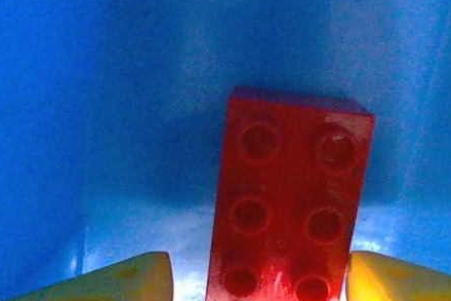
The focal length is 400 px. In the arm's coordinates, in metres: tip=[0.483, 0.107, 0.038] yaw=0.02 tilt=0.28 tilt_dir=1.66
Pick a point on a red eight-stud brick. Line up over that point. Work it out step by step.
Red eight-stud brick: at (290, 221)
Spot straight below the gripper: (258, 271)
Error right in the picture ≈ 0.007 m
Error up in the picture ≈ 0.015 m
Picture right, in the arm's axes = (cos(yaw), sin(yaw)) = (cos(0.02), sin(0.02)) = (1.000, 0.020)
Picture up, in the arm's axes = (-sin(yaw), cos(yaw)) = (-0.020, 1.000)
Move = error right × picture right + error up × picture up = 0.007 × (1.000, 0.020) + 0.015 × (-0.020, 1.000) = (0.007, 0.015) m
Target = tip + move = (0.483, 0.107) + (0.007, 0.015) = (0.490, 0.122) m
Distance to move = √(0.007² + 0.015²) = 0.017 m
Lined up before moving (within 0.02 m)? 0.017 < 0.02, so yes
